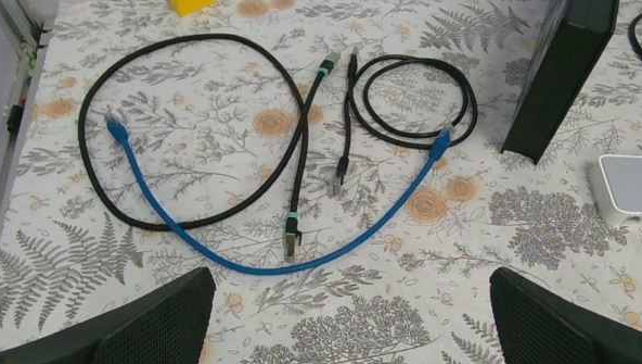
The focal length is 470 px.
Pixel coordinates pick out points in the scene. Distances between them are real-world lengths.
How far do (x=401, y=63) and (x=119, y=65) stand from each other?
317mm

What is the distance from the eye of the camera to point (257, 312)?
1.226 ft

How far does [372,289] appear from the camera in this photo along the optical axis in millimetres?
383

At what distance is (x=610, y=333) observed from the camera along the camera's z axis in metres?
0.08

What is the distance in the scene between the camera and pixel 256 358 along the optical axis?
352 mm

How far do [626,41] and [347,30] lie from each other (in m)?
0.36

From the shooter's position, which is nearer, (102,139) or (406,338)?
(406,338)

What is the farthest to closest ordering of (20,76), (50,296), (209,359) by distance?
1. (20,76)
2. (50,296)
3. (209,359)

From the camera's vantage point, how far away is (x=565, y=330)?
9.0 cm

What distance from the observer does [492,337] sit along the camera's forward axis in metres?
0.35

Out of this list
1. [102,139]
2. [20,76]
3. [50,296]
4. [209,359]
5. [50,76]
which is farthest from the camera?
[20,76]

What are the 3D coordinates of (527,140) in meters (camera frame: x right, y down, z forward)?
(0.204, -0.041, 0.447)

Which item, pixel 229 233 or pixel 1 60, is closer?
pixel 229 233

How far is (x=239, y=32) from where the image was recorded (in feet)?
1.93

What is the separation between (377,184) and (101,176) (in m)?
0.26

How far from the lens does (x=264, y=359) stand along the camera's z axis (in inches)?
13.84

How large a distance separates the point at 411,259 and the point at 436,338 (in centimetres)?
7.2

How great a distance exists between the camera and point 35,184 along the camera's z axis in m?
0.46

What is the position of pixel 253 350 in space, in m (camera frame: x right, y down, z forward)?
(-0.052, 0.130, 0.356)

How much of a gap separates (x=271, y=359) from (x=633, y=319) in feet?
0.98

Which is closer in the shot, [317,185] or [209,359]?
[209,359]

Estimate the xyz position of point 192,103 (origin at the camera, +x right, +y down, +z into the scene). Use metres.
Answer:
(-0.135, -0.082, 0.516)

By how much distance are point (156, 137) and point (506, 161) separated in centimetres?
35.5
